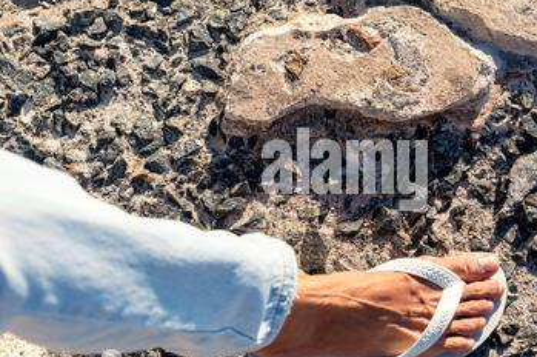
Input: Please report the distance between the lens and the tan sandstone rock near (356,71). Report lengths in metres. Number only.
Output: 1.494
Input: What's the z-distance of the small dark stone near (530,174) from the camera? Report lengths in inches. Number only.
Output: 58.3
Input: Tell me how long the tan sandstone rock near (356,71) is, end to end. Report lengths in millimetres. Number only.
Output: 266
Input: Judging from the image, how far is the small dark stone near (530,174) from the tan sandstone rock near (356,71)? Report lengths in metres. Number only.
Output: 0.203
